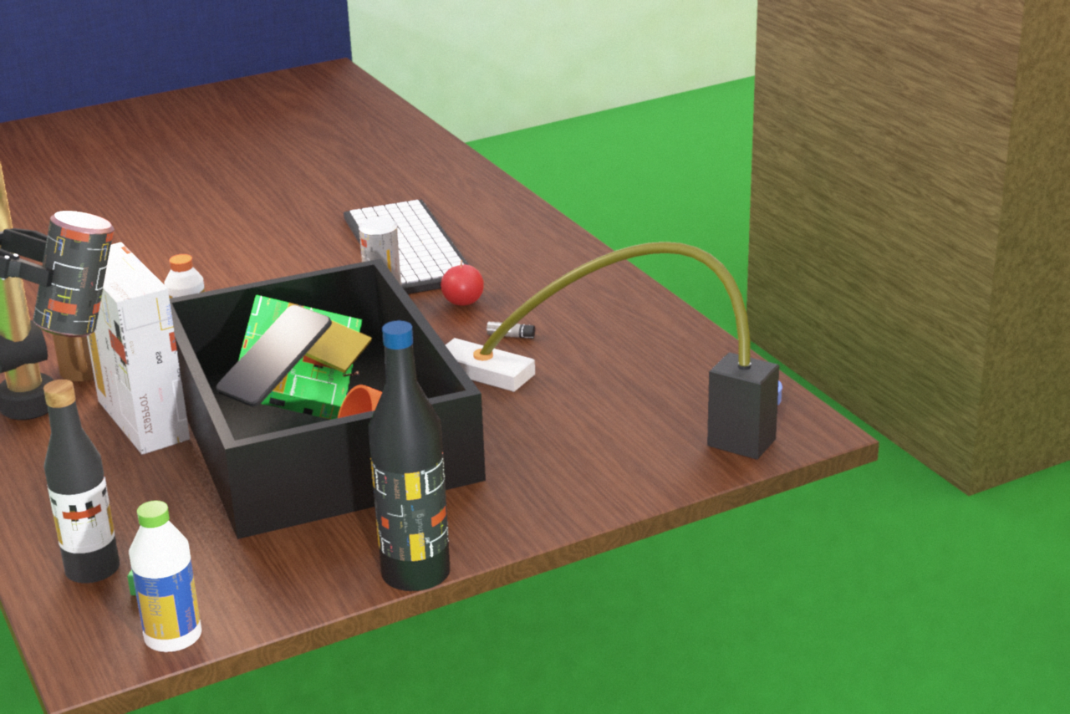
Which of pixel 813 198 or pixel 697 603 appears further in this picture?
pixel 813 198

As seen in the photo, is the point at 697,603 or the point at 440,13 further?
the point at 440,13

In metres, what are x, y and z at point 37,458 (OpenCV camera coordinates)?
(-0.614, 0.125, 2.079)

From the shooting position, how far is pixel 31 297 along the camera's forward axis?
247.6cm

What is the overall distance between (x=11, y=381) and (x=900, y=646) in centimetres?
151.0

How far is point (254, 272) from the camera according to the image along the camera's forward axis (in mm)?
2527

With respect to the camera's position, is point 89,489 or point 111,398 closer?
point 89,489

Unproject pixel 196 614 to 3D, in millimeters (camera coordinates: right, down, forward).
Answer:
(-351, 267, 1745)

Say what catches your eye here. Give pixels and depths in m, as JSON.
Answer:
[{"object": "box", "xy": [138, 355], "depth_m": 2.021}, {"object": "can", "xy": [73, 274], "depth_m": 1.769}]

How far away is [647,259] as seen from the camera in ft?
13.649

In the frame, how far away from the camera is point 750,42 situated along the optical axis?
17.255ft

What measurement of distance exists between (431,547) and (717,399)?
0.424 meters

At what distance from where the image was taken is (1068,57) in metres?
2.837

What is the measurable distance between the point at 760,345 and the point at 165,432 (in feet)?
6.271

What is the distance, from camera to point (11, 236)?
6.085 ft

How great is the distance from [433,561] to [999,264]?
1.535 metres

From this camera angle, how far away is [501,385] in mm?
2195

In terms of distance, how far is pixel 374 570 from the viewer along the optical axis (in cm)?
185.2
